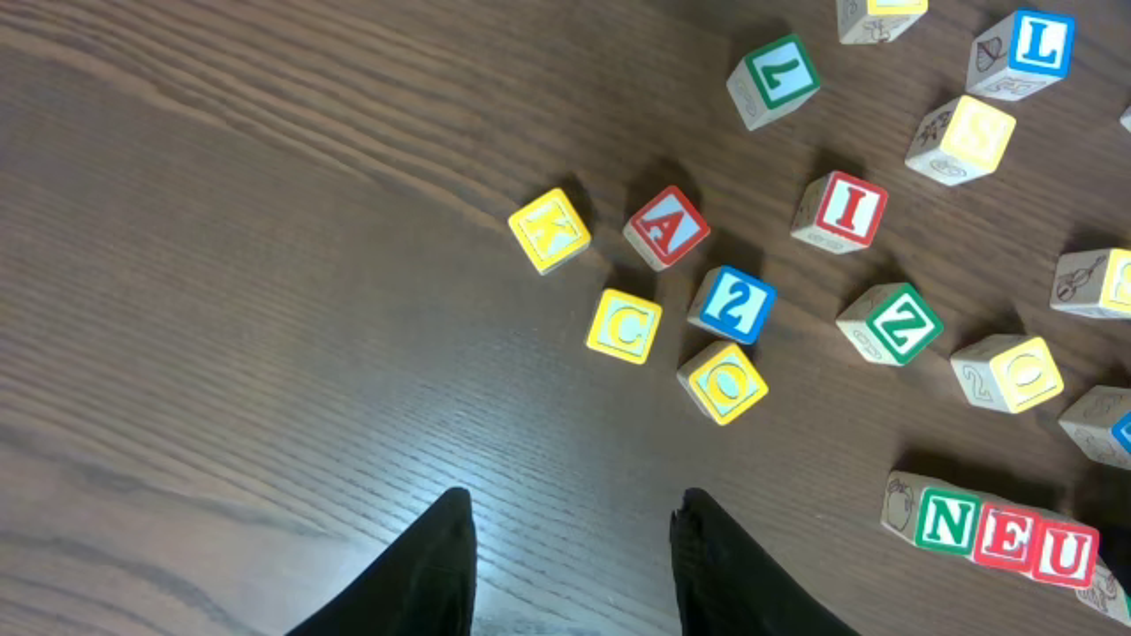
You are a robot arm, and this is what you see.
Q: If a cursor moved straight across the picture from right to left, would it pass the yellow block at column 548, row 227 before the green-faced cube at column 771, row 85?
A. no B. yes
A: A
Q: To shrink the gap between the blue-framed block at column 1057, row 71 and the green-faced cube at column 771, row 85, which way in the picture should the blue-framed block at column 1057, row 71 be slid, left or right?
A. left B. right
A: A
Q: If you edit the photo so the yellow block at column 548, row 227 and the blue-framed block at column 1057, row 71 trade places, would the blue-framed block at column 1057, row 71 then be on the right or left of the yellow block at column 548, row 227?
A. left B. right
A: A
